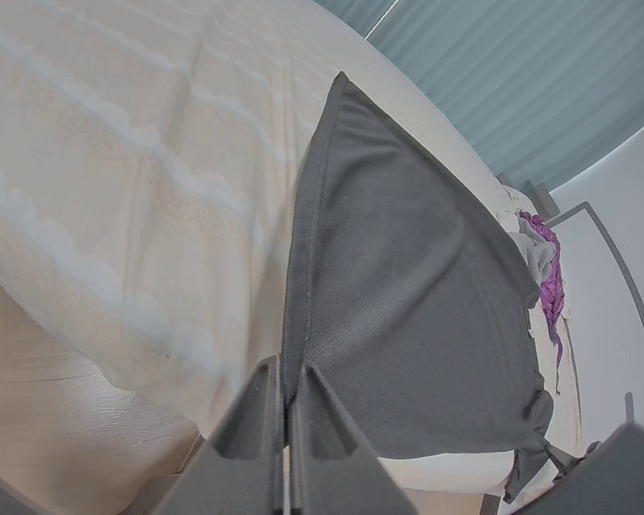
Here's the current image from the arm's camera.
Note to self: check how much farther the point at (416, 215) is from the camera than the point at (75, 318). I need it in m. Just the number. 0.180
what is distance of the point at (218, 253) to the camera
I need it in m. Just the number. 0.121
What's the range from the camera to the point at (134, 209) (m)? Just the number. 0.099
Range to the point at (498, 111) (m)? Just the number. 1.265
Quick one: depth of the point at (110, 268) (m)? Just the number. 0.087
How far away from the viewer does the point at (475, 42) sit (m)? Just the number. 1.013
